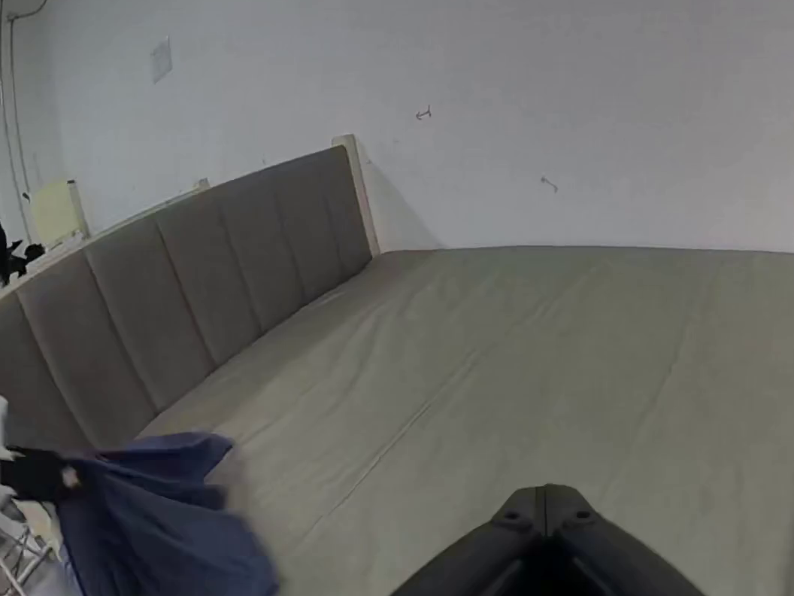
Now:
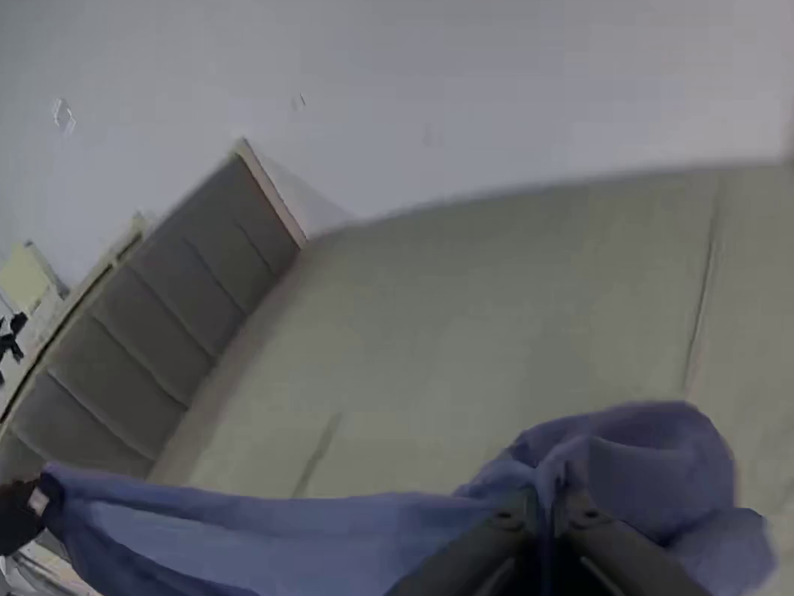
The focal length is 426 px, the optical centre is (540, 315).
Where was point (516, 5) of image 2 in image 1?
[657, 76]
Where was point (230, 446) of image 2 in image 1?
[272, 413]
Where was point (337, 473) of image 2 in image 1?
[429, 455]
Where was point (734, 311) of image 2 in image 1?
out of view
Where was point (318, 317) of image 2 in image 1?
[399, 315]
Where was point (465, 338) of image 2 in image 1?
[584, 350]
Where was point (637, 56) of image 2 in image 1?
[751, 143]
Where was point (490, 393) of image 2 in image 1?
[622, 397]
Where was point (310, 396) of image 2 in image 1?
[391, 380]
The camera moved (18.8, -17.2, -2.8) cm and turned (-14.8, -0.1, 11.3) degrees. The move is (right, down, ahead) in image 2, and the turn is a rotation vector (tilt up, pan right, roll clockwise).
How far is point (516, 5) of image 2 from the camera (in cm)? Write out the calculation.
Match in image 1: (657, 76)
Lens distortion: too large to triangulate
Estimated depth ≈ 72.3 cm
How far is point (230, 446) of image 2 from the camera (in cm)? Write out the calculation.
Match in image 1: (272, 413)
Lens distortion: too large to triangulate
Estimated depth ≈ 67.1 cm
